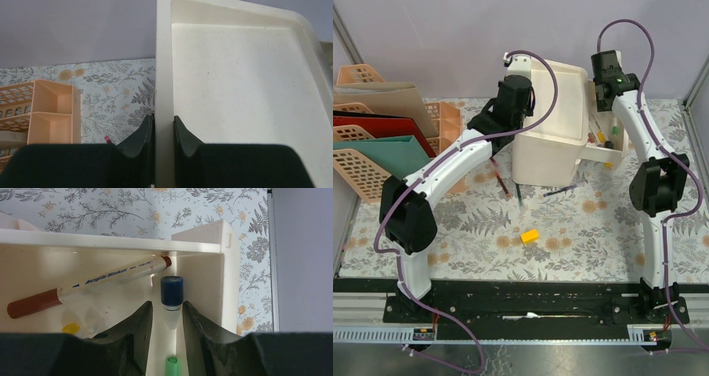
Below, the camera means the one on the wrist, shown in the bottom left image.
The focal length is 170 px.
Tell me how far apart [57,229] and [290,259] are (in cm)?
51.2

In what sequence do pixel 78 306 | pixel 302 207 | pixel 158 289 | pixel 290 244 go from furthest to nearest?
pixel 290 244 → pixel 302 207 → pixel 158 289 → pixel 78 306

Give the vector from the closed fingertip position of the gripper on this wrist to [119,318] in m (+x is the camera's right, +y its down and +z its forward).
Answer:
(-0.043, 0.013, 0.003)

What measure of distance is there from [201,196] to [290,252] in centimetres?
27.1

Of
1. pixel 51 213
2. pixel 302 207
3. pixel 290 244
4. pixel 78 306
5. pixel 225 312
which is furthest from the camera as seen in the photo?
pixel 290 244

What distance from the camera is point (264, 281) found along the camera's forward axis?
15.74 inches

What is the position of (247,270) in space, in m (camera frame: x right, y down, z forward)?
(0.182, -0.031, 0.385)

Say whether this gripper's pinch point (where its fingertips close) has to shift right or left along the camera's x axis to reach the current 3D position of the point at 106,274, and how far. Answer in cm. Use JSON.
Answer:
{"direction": "left", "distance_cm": 4.7}

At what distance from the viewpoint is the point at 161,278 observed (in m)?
0.14

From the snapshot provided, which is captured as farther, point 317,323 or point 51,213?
point 317,323

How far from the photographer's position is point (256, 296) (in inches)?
15.63

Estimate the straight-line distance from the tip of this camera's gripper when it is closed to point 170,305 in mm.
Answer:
14

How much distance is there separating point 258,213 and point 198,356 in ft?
1.36

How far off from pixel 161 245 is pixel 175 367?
129mm

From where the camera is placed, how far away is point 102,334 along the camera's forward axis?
0.08m

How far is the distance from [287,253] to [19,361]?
525 millimetres

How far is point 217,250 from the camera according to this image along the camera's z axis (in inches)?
4.17

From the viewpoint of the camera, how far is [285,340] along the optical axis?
0.03m

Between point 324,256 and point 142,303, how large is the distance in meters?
0.41

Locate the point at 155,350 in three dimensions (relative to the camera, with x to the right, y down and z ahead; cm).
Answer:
(-1.3, 6.8, 17.2)

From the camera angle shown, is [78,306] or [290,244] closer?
[78,306]

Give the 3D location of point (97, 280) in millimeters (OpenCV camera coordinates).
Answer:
(-54, -3, 129)

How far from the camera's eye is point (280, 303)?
1.534ft

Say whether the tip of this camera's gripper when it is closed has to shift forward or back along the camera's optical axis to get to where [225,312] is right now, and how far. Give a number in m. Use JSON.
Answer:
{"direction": "back", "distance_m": 0.035}

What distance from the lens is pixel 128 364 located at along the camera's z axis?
60 mm

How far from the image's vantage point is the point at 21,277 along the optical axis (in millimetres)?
116

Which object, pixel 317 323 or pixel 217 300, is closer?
pixel 217 300
